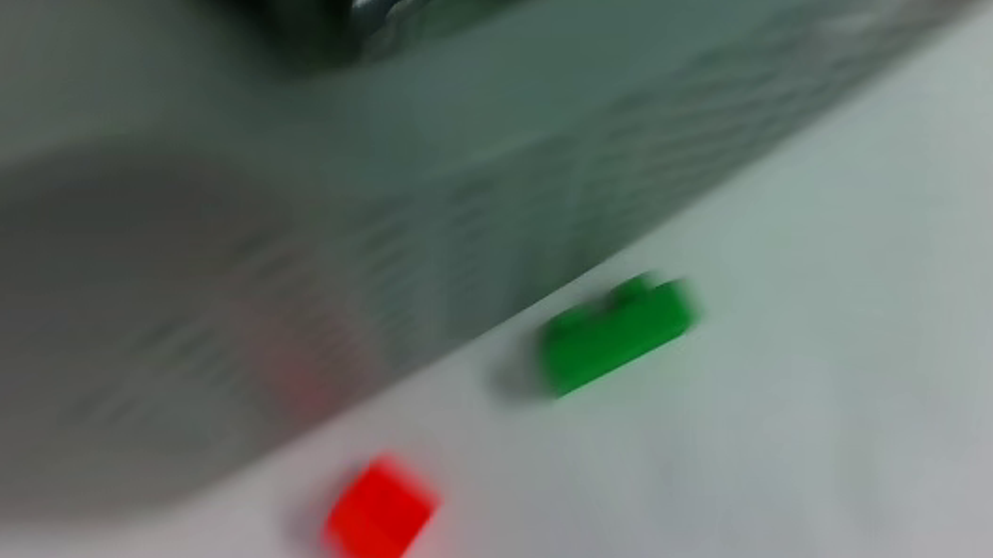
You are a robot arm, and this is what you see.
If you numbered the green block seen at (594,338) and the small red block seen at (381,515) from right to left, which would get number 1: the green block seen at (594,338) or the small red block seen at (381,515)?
The green block
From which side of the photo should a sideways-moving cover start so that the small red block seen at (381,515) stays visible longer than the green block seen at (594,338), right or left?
Right
